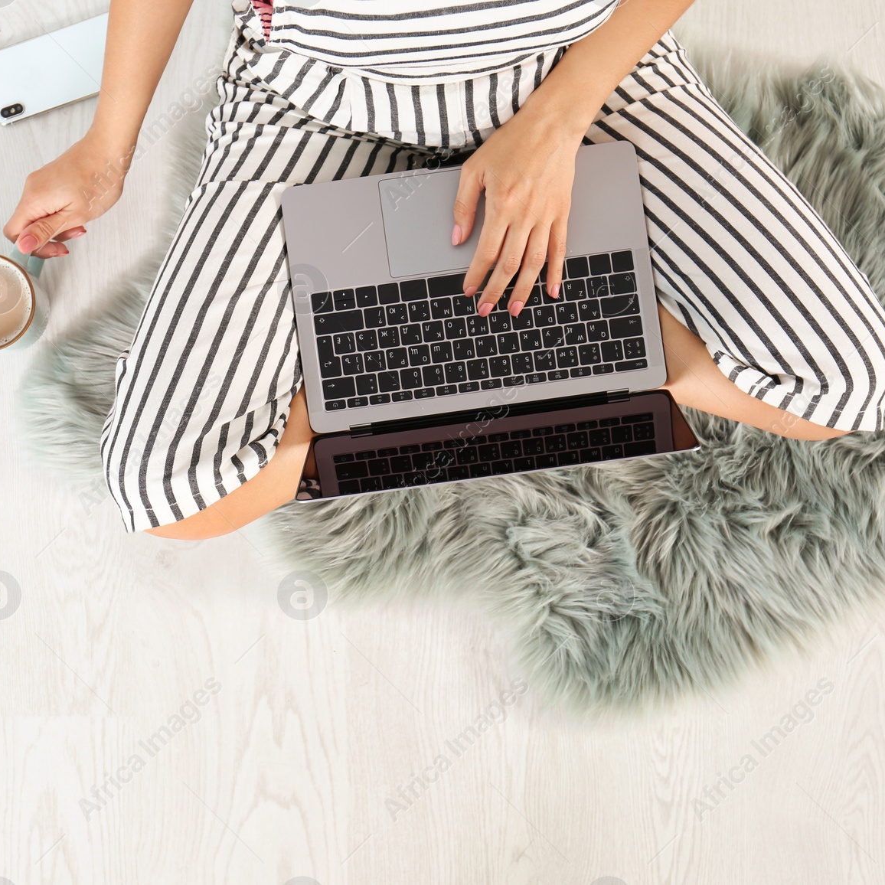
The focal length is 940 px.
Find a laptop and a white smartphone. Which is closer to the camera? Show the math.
Laptop: pixel (459, 358), depth: about 77.0 cm
White smartphone: pixel (45, 70), depth: about 100.7 cm
Comparison: 77.0 < 100.7
Closer to the camera: laptop
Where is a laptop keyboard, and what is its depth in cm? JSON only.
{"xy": [476, 344], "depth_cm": 76.9}
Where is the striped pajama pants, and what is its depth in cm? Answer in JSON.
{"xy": [383, 126], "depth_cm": 76.9}
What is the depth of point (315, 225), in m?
0.768
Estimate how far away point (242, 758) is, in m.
0.960
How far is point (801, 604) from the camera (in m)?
0.948
